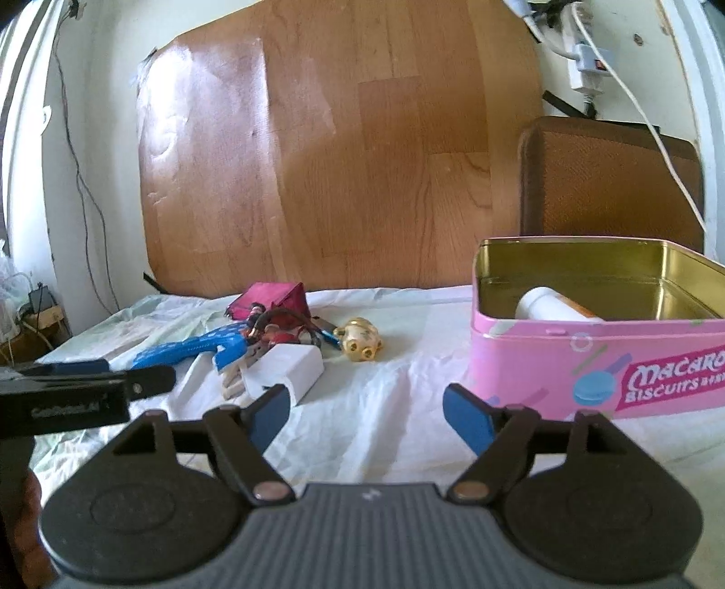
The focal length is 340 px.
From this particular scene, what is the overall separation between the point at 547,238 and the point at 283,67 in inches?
18.90

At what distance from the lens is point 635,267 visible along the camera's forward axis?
38.0cm

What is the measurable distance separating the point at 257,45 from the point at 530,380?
0.61 m

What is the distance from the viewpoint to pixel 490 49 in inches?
13.84

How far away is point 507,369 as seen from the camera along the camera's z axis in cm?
18.7

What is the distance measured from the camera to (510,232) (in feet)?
1.50

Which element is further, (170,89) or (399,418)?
(170,89)

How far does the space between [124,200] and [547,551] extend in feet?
2.84

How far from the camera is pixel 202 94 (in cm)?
46.3

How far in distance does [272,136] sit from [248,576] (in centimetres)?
55.3

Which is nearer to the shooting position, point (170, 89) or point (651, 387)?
point (651, 387)

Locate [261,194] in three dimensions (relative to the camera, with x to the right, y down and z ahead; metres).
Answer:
(-0.177, -0.196, 0.507)

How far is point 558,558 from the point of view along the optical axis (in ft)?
0.11

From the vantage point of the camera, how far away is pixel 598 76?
0.31 meters

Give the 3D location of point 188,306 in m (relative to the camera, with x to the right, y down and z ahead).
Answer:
(-0.341, -0.014, 0.572)

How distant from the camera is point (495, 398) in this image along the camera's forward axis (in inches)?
7.75

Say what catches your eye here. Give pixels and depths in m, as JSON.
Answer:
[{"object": "gold trinket", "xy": [360, 340], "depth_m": 0.300}, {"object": "pink biscuit tin", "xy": [602, 363], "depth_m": 0.163}, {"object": "white bottle", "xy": [550, 306], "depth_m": 0.232}, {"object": "wood-grain board", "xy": [326, 150], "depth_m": 0.458}, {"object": "power strip", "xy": [589, 64], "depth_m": 0.286}, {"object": "white plug adapter", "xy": [283, 369], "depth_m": 0.251}]

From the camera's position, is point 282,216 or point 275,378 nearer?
point 275,378
